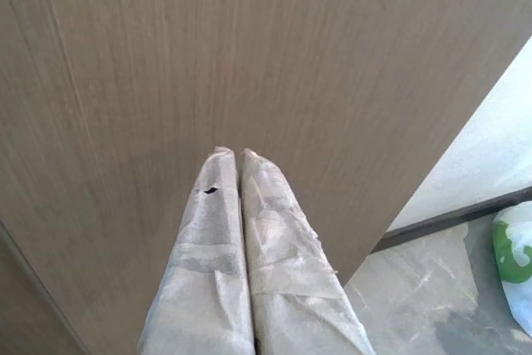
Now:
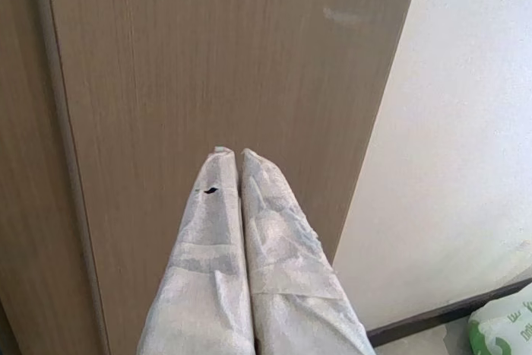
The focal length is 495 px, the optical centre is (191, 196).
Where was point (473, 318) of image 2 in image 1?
[500, 219]
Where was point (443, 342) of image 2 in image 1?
[463, 242]
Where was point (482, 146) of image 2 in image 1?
out of view
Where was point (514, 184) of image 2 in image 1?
out of view
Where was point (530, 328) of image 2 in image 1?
out of view
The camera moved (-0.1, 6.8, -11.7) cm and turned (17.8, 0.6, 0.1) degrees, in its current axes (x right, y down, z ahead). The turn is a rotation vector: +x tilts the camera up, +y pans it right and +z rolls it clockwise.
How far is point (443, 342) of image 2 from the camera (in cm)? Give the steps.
In image 1: (463, 242)
Lens distortion: small
Without the rotation = (463, 242) rotated by (-17.8, -0.6, -0.1) degrees = (478, 406)
Parallax in y = 406 - 342 = 64 px
Pixels from centre = 406 - 196 = 210 px
Depth = (focal length * move down - pixels from centre * move ahead) / parallax = (495 * 6.8 - 210 * (-11.7)) / 64 = (3366 - (-2457)) / 64 = 5823 / 64 = 91.0 cm
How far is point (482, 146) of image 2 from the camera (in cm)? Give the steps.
In image 1: out of view, so can't triangulate
Depth by eye ~ 65.2 cm
